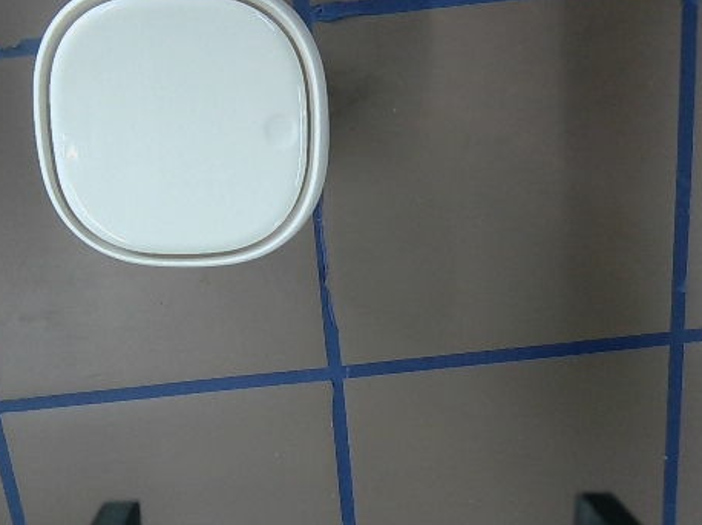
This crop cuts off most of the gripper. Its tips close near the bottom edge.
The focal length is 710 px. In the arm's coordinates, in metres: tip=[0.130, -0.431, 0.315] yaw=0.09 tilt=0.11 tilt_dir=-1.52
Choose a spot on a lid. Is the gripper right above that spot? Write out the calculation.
Lid: pixel (183, 121)
Spot straight below the gripper: (322, 245)
Error right in the picture ≈ -0.064 m
Error up in the picture ≈ 0.085 m
Picture right, in the arm's axes = (cos(yaw), sin(yaw)) = (cos(0.09), sin(0.09)) = (0.996, 0.090)
Picture up, in the arm's axes = (-sin(yaw), cos(yaw)) = (-0.090, 0.996)
Move = error right · picture right + error up · picture up = -0.064 · (0.996, 0.090) + 0.085 · (-0.090, 0.996) = (-0.071, 0.079) m
Target = tip + move = (0.130, -0.431) + (-0.071, 0.079) = (0.059, -0.352) m
Distance to move = √((-0.071)² + 0.079²) = 0.106 m
Lined up (within 0.02 m)? 0.106 ≥ 0.02, so no
